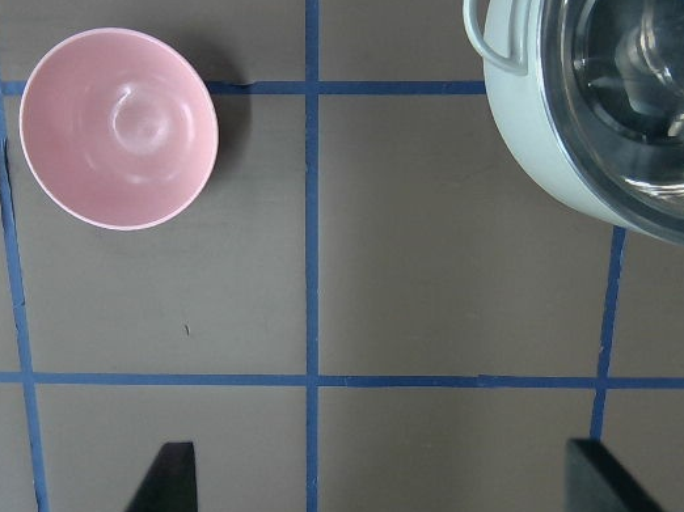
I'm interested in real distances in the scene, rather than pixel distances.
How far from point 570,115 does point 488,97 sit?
0.084 meters

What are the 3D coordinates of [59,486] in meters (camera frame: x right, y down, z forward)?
(-0.248, 0.203, 0.535)

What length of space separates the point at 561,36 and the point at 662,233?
0.427 ft

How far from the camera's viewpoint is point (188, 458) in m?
0.141

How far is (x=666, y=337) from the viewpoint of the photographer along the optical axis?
0.495m

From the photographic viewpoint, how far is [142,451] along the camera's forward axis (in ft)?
1.725

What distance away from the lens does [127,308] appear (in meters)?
0.493

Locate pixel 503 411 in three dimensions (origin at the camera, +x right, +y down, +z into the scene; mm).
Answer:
(135, 130, 513)

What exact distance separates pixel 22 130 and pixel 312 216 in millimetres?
211

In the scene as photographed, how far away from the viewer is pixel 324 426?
20.39 inches

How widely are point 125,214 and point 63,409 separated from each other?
20.1cm

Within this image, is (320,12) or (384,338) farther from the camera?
(384,338)

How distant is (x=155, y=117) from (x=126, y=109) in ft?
0.072

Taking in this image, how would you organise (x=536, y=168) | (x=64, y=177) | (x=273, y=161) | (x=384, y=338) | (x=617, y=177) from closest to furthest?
(x=617, y=177), (x=536, y=168), (x=64, y=177), (x=273, y=161), (x=384, y=338)

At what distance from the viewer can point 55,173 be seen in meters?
0.418

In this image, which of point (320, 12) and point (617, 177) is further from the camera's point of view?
point (320, 12)

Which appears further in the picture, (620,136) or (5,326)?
(5,326)

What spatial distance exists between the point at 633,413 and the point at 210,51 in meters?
0.447

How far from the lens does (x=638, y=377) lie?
1.655 ft

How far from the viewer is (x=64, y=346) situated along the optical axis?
0.502 meters

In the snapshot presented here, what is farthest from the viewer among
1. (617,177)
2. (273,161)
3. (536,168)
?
(273,161)

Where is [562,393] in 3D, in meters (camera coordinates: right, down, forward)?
(0.182, 0.114, 0.508)

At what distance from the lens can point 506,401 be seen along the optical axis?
1.675 ft
